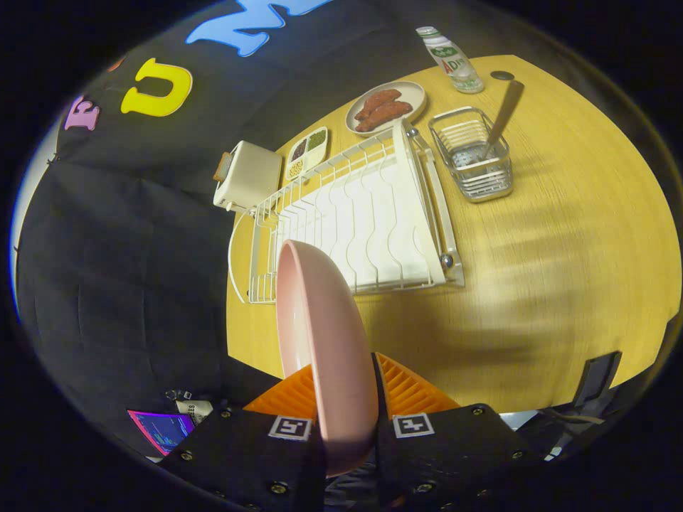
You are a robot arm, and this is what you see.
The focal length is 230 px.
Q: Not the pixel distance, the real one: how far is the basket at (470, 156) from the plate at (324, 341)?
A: 0.321 m
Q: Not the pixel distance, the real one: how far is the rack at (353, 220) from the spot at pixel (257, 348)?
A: 0.458 m
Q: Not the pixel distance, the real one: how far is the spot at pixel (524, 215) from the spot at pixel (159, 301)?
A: 1.234 m
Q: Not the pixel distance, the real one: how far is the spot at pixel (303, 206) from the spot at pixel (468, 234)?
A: 0.366 m
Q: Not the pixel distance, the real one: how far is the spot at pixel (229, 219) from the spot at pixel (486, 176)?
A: 1.218 m
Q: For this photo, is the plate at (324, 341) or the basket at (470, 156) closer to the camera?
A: The plate
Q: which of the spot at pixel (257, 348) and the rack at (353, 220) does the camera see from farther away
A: The spot at pixel (257, 348)
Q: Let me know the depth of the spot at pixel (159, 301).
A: 0.796 m
